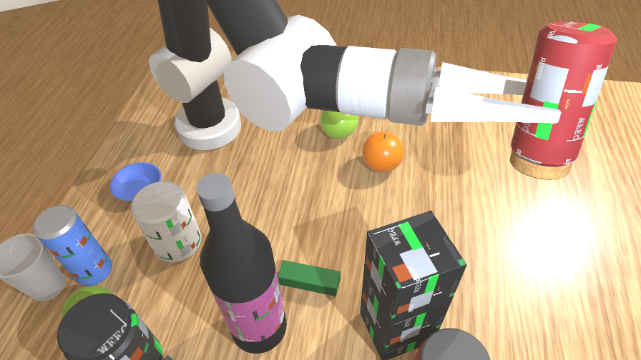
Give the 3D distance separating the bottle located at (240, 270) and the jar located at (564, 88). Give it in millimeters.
Approximately 345 millimetres
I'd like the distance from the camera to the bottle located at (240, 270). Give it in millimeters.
Approximately 456 millimetres
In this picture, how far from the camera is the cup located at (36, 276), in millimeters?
Approximately 614 millimetres
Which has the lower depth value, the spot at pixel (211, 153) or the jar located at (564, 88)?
The jar located at (564, 88)
